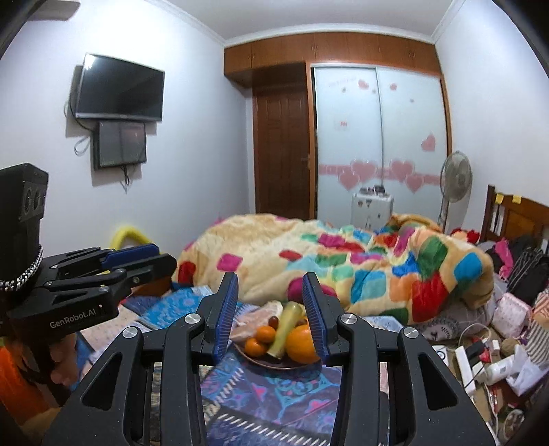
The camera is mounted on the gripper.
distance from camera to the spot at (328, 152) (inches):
79.4
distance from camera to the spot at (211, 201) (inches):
87.8
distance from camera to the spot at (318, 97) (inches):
73.6
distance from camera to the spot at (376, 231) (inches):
45.7
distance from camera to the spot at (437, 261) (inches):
20.9
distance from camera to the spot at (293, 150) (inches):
106.4
